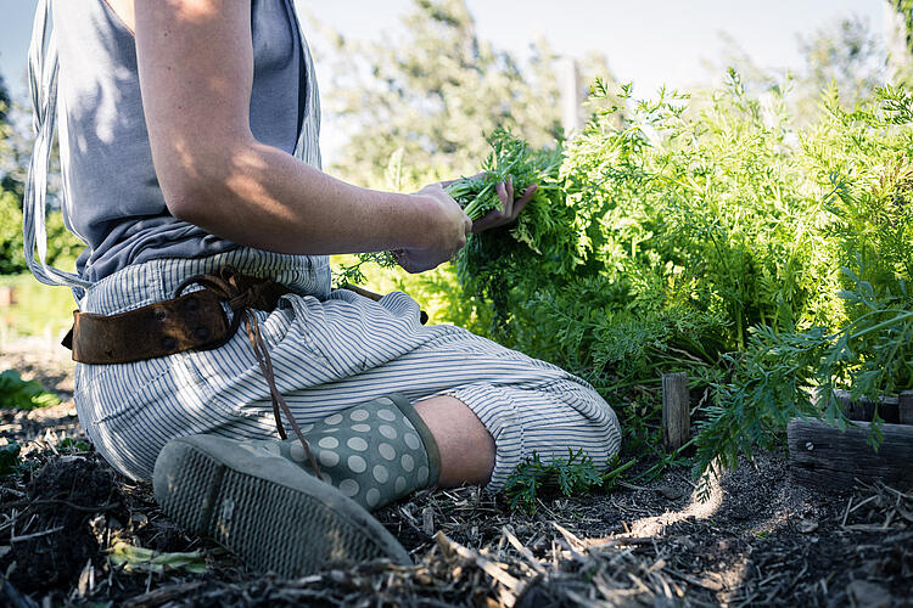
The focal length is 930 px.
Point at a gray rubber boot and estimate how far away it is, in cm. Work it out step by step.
Pixel: (265, 508)
Opposite edges: (156, 467), (409, 564)
Apparent span = √((409 − 156)² + (564 − 467)²) = 271 px
True span ≈ 23.4 cm
Distance = focal length × true span / apparent span = 930 × 23.4 / 271 = 80.3 cm
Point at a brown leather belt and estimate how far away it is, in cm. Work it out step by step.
Pixel: (192, 330)
Opposite edges: (73, 325), (424, 322)
Apparent span = √((424 − 73)² + (325 − 322)²) = 351 px
True span ≈ 37.4 cm
Distance = focal length × true span / apparent span = 930 × 37.4 / 351 = 99.1 cm
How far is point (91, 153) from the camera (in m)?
1.02
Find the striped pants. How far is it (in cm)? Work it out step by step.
Pixel: (324, 372)
Opposite edges: (79, 365), (612, 412)
Apparent span = √((612 − 79)² + (412 − 365)²) = 535 px
True span ≈ 60.0 cm
Distance = focal length × true span / apparent span = 930 × 60.0 / 535 = 104.3 cm
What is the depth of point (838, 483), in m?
0.97
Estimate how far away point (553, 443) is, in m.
1.09
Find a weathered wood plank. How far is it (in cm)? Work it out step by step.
Pixel: (676, 410)
Opposite edges: (675, 373), (676, 449)
Apparent span = √((676 − 675)² + (449 − 373)²) = 76 px
True span ≈ 9.8 cm
Distance = focal length × true span / apparent span = 930 × 9.8 / 76 = 119.9 cm
